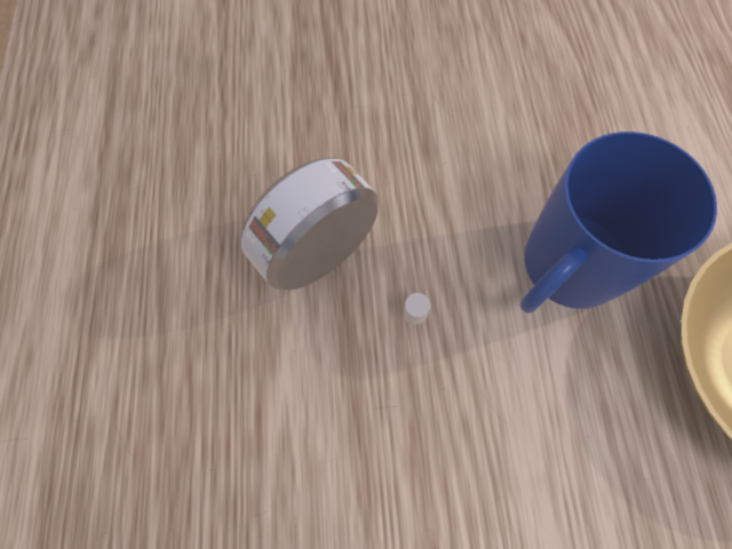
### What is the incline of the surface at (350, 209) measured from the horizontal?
Roughly 90°.

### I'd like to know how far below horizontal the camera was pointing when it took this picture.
Roughly 69°.

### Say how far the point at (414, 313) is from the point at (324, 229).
Roughly 81 millimetres.

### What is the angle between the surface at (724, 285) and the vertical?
Roughly 47°.

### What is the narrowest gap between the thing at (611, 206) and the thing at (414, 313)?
Roughly 54 millimetres.

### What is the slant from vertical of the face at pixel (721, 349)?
Roughly 88°.

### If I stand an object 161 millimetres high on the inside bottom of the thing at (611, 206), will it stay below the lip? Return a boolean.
False

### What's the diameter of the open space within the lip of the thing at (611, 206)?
Roughly 74 millimetres.

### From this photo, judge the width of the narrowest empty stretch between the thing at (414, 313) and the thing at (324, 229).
Roughly 50 millimetres.

